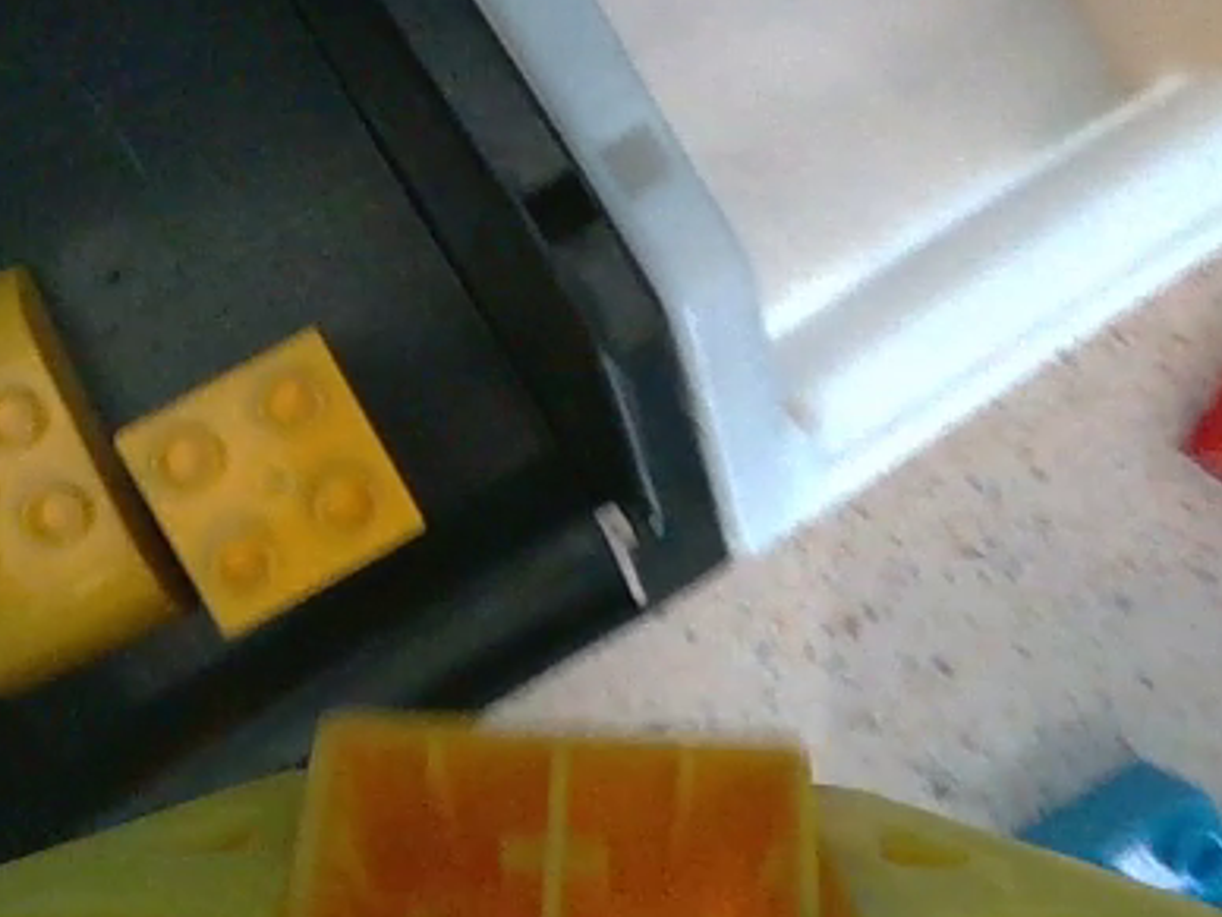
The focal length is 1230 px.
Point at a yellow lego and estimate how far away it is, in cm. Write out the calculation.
Location: (266, 474)
Opposite edges: (213, 382), (327, 585)
Apparent size = sqrt((327 - 213)^2 + (585 - 382)^2) = 233 px
True size: about 3.2 cm
Distance from the camera = focal length * true size / apparent size = 1230 * 3.2 / 233 = 16.9 cm
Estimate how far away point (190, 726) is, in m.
0.184
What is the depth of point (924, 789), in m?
0.221
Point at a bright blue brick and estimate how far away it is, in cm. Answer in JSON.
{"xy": [1147, 824], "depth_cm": 20.7}
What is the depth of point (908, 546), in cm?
22.1
